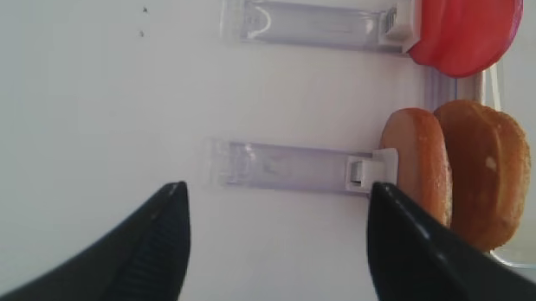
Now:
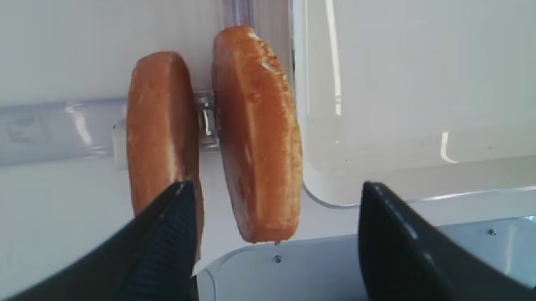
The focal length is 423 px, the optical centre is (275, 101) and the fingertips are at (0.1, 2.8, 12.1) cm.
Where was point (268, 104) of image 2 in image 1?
[507, 131]
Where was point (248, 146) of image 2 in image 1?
[492, 157]
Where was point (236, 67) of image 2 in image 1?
[478, 112]
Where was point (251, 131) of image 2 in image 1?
[498, 145]
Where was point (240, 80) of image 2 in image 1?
[483, 118]
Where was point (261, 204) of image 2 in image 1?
[501, 197]
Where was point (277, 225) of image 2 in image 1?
[508, 218]
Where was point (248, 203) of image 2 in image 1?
[482, 210]
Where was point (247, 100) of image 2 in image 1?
[493, 128]
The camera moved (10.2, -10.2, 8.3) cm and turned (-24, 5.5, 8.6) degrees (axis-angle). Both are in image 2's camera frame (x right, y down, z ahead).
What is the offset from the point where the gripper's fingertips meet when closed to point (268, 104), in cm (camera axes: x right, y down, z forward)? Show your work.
In image 1: (507, 131)
Lens distortion: small
With the camera's turn undone = (507, 131) rotated by (24, -5.5, -8.6) degrees = (460, -83)
Disparity in x = 460 - 268 = 192 px
Pixels from centre = 460 - 275 = 185 px
Depth = (focal length × move right - pixels from centre × move ahead) / disparity = (423 × 10.2 - 185 × 8.3) / 192 = (4314.6 - 1535.5) / 192 = 2779.1 / 192 = 14.5 cm
Right of the camera = (x - centre x) × depth / focal length = (268 - 275) × 14.5 / 423 = -0.2 cm
Down from the camera = (y - centre y) × depth / focal length = (104 - 101) × 14.5 / 423 = 0.1 cm
Offset = (right, down, depth) - fingertips = (-0.2, 0.1, 14.5) - (0.1, 2.8, 12.1) = (-0.3, -2.7, 2.4) cm
Is that point where the fingertips would close? no
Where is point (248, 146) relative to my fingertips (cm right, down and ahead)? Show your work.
In image 1: (492, 157)
Lens distortion: small
With the camera's turn undone = (492, 157) rotated by (24, -5.5, -8.6) degrees = (444, -53)
Disparity in y = -53 - 146 = -199 px
Pixels from centre = -53 - 101 = -154 px
Depth = (focal length × move down - pixels from centre × move ahead) / disparity = (423 × (-10.2) - (-154) × 8.3) / (-199) = (-4314.6 - (-1278.2)) / (-199) = -3036.4 / (-199) = 15.3 cm
Right of the camera = (x - centre x) × depth / focal length = (248 - 275) × 15.3 / 423 = -1.0 cm
Down from the camera = (y - centre y) × depth / focal length = (146 - 101) × 15.3 / 423 = 1.6 cm
Offset = (right, down, depth) - fingertips = (-1.0, 1.6, 15.3) - (0.1, 2.8, 12.1) = (-1.1, -1.2, 3.2) cm
Is that point where the fingertips would close? no
